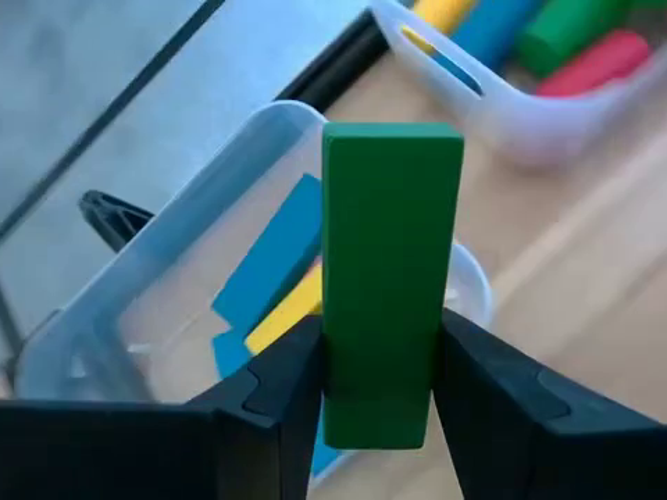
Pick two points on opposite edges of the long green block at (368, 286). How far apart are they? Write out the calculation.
Real size ≈ 2.4 cm
Edges: (323, 286), (445, 286)
Size in pixels = 445 - 323 = 122 px
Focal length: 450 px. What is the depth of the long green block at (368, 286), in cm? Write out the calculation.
Distance from the camera = focal length * real size / size in pixels = 450 * 2.4 / 122 = 8.9 cm
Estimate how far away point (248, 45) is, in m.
1.457
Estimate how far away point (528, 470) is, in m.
0.061
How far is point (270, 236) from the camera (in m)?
0.246
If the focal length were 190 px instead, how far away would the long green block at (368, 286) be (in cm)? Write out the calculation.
Distance from the camera = focal length * real size / size in pixels = 190 * 2.4 / 122 = 3.7 cm
